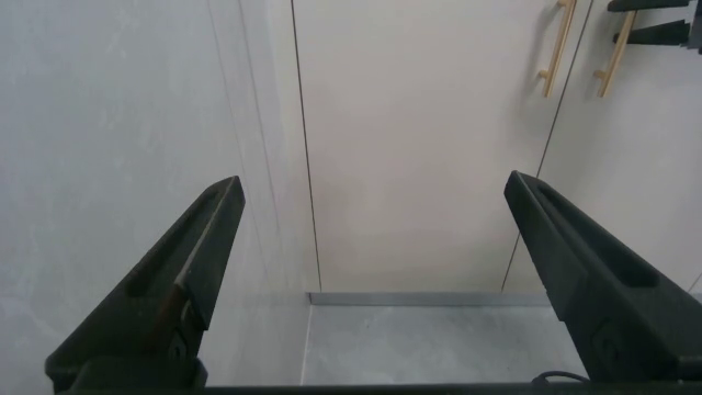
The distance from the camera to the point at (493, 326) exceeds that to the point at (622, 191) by 20.4 cm.
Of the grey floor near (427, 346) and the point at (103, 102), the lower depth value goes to the point at (103, 102).
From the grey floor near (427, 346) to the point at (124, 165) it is 75.0 cm.
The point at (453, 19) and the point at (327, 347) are 67.4 cm apart.
